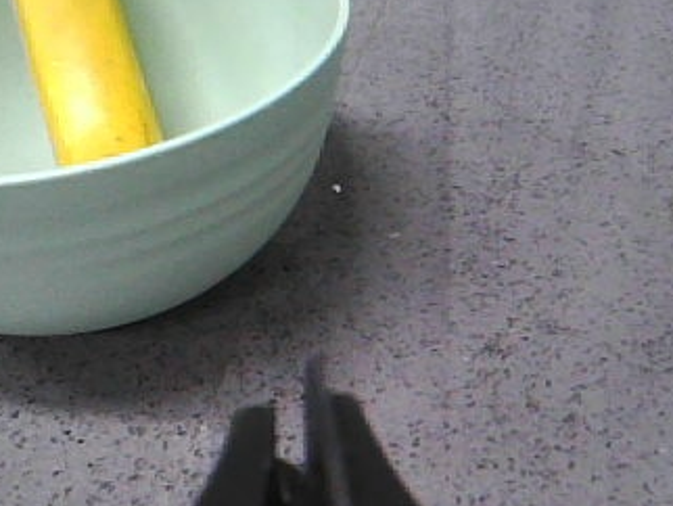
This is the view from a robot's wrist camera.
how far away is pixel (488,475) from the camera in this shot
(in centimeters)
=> 29.9 cm
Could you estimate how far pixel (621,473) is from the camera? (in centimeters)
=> 29.9 cm
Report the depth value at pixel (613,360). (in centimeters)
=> 33.5 cm
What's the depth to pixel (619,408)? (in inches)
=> 12.5 in
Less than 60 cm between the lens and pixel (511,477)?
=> yes
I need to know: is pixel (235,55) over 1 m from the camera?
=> no
